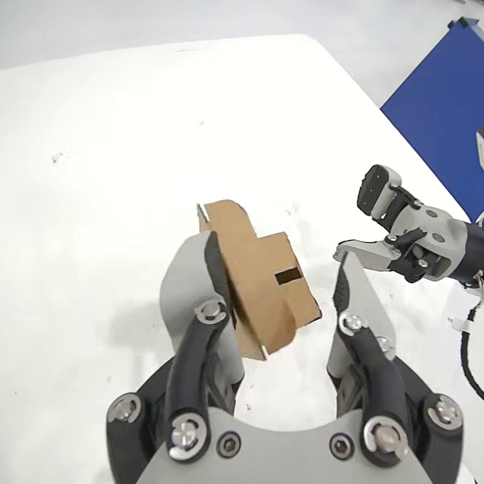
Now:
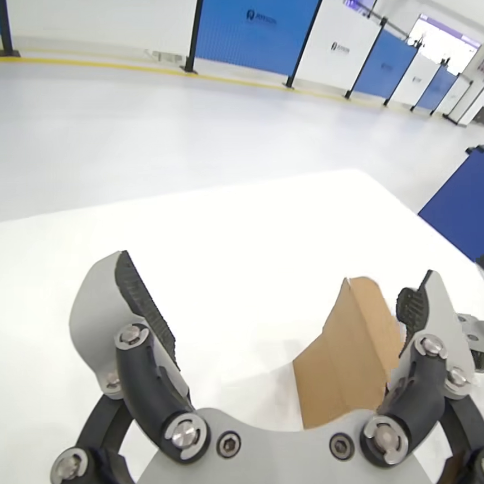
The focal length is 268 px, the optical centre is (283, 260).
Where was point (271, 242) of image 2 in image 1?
[168, 134]
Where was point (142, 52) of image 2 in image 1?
out of view
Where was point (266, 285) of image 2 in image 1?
[154, 190]
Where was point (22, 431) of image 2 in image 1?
out of view
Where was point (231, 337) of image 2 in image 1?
[97, 257]
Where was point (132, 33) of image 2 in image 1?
out of view
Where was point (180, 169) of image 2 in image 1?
[101, 38]
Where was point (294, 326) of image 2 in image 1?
[186, 240]
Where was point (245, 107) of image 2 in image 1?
out of view
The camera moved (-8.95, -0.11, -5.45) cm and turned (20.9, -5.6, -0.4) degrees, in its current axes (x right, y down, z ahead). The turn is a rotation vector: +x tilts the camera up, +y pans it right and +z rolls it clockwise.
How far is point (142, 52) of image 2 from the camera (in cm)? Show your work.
Same point in image 1: out of view, so can't triangulate
Depth ≈ 222.2 cm
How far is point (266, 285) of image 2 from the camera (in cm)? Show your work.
Same point in image 1: (154, 190)
Lens distortion: small
Without the rotation = (154, 190) rotated by (-20.9, 5.6, 0.4) degrees = (188, 290)
Disparity in x = 188 - 266 = -78 px
Pixels from centre = 188 - 283 = -95 px
Depth = (focal length * move right - pixels from centre * move ahead) / disparity = (268 * (-8.95) - (-95) * (-5.45)) / (-78) = (-2398.6 - 517.75) / (-78) = -2916.35 / (-78) = 37.4 cm
